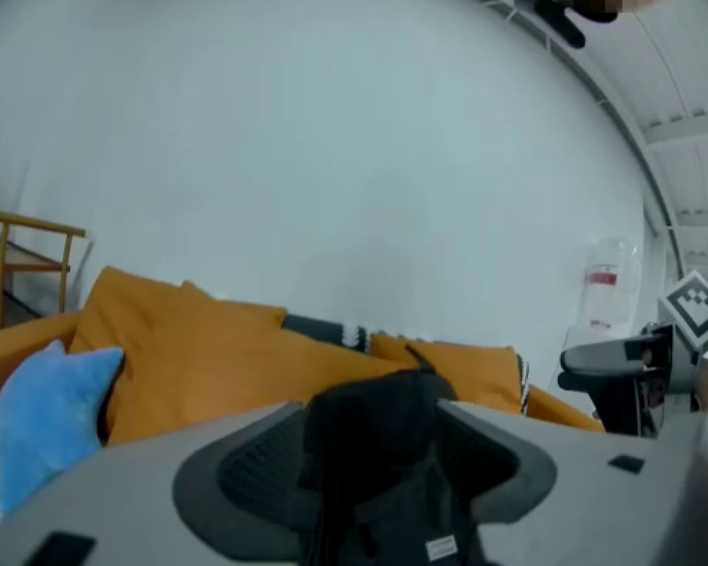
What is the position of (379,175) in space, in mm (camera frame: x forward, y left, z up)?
(585, -70, 310)

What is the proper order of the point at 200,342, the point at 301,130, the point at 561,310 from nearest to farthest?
the point at 200,342, the point at 301,130, the point at 561,310

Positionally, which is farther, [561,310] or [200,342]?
[561,310]

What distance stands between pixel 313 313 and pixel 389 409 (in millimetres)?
396

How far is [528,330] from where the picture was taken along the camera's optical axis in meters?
0.708

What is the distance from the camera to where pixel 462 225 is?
63.3 centimetres

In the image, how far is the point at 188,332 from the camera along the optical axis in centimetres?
28.9

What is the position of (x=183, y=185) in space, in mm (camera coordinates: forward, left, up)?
(504, 480, 282)

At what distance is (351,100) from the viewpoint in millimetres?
555

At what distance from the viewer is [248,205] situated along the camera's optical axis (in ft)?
1.768

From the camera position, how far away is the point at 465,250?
64.0cm

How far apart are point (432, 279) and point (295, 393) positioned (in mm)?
503

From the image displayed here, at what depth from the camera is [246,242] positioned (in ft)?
1.792

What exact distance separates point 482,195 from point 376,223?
1.289ft

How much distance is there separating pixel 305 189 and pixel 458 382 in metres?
0.634

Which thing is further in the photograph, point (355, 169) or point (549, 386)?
point (549, 386)

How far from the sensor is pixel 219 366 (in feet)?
0.894

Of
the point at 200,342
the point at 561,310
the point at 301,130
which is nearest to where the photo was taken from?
the point at 200,342

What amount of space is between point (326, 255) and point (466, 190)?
49.6cm

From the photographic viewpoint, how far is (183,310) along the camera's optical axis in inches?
12.28

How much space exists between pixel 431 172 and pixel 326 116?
0.351 meters

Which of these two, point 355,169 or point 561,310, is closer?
point 355,169

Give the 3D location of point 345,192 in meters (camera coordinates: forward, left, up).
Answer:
(0.576, 0.025, 0.250)
